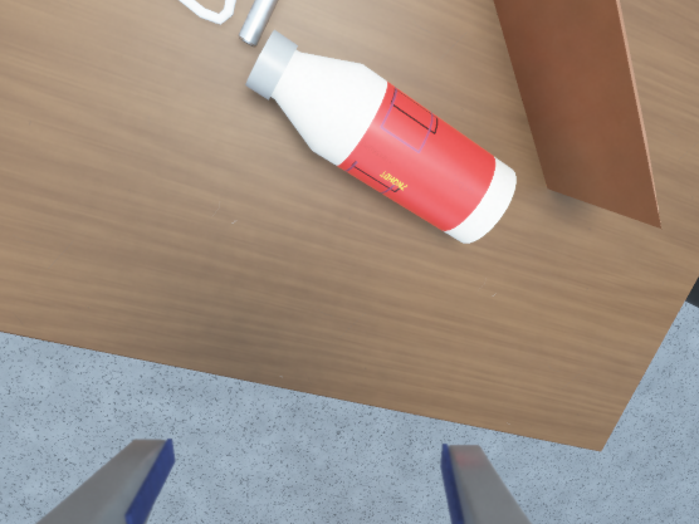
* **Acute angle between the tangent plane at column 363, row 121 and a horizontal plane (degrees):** 2 deg
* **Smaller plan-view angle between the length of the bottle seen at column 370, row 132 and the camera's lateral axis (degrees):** 32 deg
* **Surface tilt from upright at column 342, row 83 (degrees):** 55 deg
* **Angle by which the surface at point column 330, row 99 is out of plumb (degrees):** 67 deg
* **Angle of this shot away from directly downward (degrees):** 20 deg
